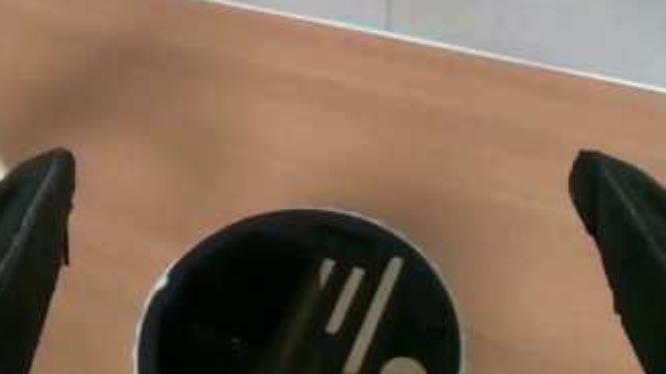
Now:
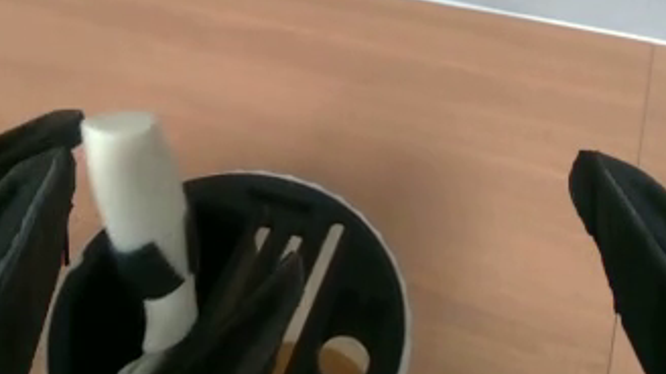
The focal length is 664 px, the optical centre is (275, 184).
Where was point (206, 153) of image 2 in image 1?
[257, 192]
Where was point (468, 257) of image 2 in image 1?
[508, 298]
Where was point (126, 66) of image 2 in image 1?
[182, 107]
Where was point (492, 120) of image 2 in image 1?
[532, 168]
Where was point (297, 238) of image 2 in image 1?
[360, 270]
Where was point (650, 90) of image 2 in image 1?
out of view
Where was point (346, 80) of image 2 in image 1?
[391, 126]
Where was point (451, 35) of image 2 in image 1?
[492, 86]
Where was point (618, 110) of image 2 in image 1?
[655, 161]
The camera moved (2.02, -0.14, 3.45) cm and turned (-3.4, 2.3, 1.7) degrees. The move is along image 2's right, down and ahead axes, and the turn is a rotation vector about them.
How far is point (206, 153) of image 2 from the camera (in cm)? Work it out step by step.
Same point in image 1: (257, 192)
Lens distortion: small
Corrected for the turn = (257, 192) rotated by (3.4, -2.3, -1.7) degrees = (230, 153)
Shift in x = 230 - 206 = 24 px
Pixels from centre = 230 - 275 = -45 px
Depth = (focal length * move right - pixels from centre * move ahead) / shift = (664 * 2.02 - (-45) * 3.45) / 24 = (1341.28 - (-155.25)) / 24 = 1496.53 / 24 = 62.4 cm
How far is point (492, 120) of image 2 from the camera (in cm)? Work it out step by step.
Same point in image 1: (532, 168)
Lens distortion: small
Corrected for the turn = (532, 168) rotated by (3.4, -2.3, -1.7) degrees = (501, 122)
Shift in x = 501 - 492 = 9 px, too small to triangulate
Estimated depth ≈ 61.7 cm
